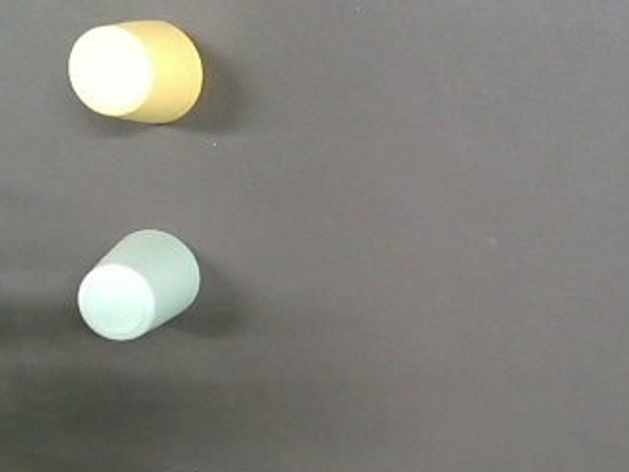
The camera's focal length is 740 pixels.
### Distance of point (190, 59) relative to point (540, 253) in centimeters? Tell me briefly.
Roughly 30.6 cm.

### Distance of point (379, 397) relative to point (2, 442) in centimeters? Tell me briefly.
Roughly 33.9 cm.

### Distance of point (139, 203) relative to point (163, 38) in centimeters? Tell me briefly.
Roughly 13.5 cm.

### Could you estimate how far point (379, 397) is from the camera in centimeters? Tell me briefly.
Point (379, 397) sits about 61.0 cm away.

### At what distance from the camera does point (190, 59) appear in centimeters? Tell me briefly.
55.5 cm or so.

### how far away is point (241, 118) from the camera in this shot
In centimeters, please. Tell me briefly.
It's about 57.6 cm away.

